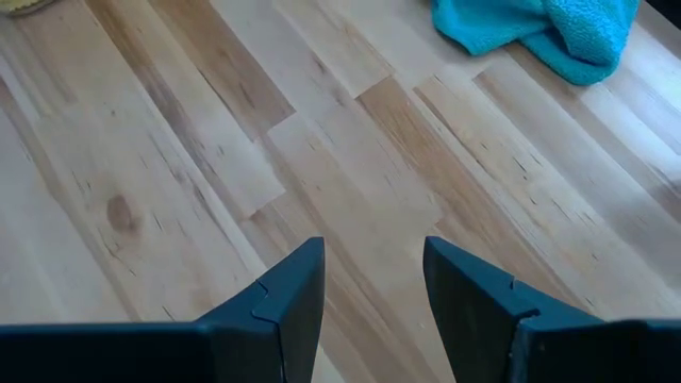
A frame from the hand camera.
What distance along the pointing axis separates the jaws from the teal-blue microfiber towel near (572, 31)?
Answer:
The teal-blue microfiber towel is 206 millimetres ahead.
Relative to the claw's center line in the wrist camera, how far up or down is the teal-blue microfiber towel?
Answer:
80 millimetres up relative to the gripper axis.
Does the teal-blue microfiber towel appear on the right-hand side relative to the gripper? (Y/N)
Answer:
Y
